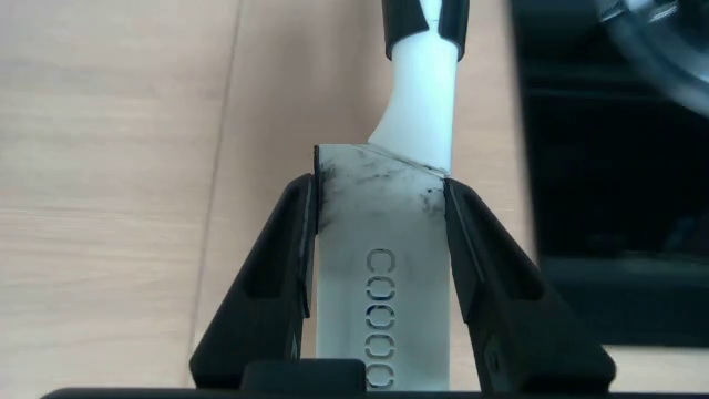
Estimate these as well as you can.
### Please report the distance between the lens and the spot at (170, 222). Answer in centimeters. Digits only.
25.2

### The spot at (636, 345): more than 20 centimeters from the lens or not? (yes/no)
yes

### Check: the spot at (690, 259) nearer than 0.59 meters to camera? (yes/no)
yes

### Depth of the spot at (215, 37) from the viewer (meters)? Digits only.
0.307

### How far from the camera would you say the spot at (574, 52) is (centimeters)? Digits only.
30.1

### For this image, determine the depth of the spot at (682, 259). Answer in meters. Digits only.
0.261

